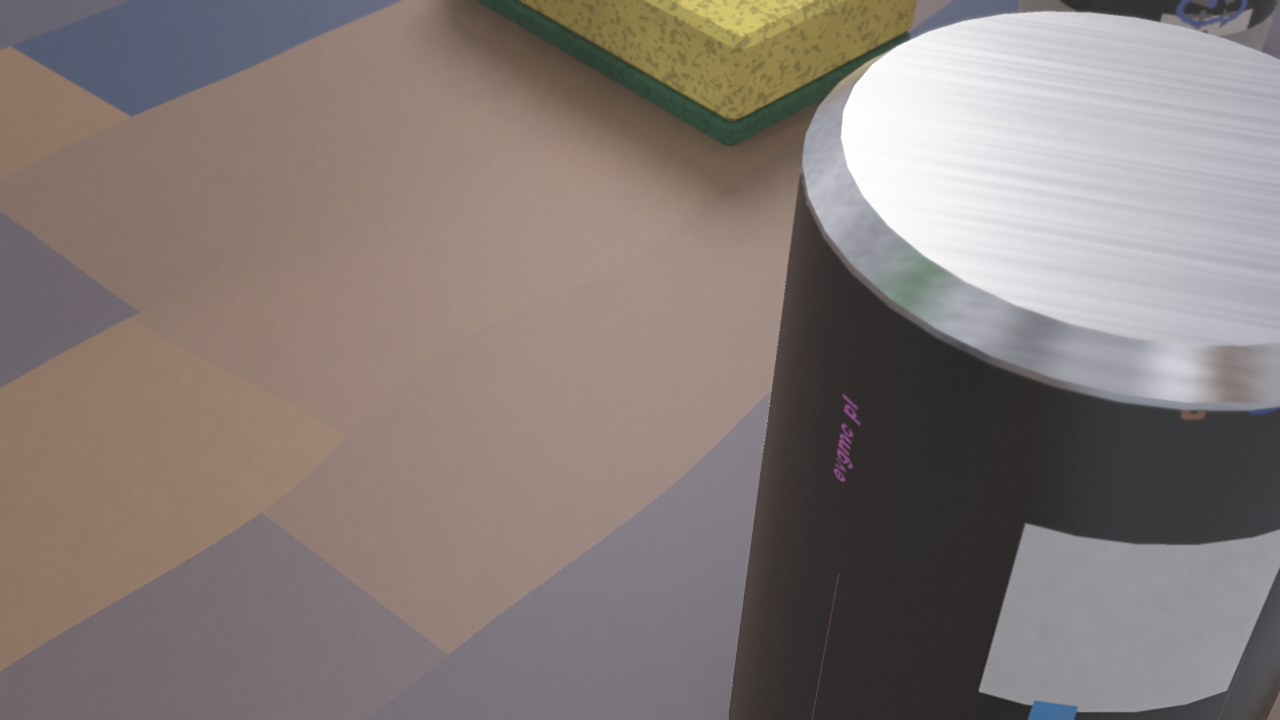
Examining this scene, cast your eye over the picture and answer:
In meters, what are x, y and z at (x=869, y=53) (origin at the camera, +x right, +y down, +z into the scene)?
(0.055, -0.073, 0.414)

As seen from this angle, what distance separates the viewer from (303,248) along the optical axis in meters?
0.355

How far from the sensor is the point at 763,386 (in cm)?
33.0

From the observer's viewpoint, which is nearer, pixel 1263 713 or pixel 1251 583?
pixel 1251 583

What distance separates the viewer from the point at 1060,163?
194mm

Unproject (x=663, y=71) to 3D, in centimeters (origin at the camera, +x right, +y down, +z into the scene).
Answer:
(0.5, -6.6, 39.4)

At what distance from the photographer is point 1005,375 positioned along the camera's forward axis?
0.174 meters

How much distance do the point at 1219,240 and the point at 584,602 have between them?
135 mm

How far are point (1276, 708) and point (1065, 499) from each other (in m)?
0.119

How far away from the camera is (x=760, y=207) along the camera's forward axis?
0.374 meters

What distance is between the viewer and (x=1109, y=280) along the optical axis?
17.8 cm

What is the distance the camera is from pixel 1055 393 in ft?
0.567

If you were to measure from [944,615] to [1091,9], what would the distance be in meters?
0.253

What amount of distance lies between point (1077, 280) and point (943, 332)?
0.015 metres

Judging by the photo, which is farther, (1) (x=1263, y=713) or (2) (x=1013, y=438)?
(1) (x=1263, y=713)

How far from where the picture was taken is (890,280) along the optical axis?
0.593ft

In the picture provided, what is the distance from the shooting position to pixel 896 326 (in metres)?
0.181

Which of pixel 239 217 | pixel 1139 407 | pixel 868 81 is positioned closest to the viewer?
pixel 1139 407

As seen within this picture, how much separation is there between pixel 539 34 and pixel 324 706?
0.672ft

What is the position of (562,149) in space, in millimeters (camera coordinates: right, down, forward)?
(-17, -47, 387)

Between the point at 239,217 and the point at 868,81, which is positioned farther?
the point at 239,217

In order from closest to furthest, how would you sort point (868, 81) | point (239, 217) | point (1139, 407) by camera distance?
point (1139, 407) → point (868, 81) → point (239, 217)

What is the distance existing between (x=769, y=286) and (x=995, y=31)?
0.141 meters
